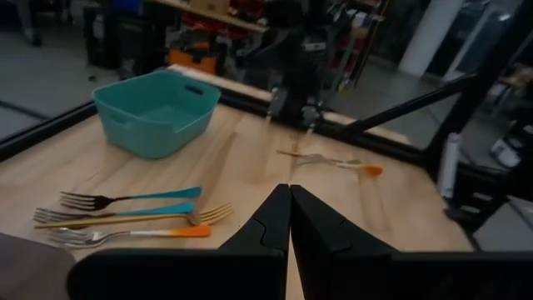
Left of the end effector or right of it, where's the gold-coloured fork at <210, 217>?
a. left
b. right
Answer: a
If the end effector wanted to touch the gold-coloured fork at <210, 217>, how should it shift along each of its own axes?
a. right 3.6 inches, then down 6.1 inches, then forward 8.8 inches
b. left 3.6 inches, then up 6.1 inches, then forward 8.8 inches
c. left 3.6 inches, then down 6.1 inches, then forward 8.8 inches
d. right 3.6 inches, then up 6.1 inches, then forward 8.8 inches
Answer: c
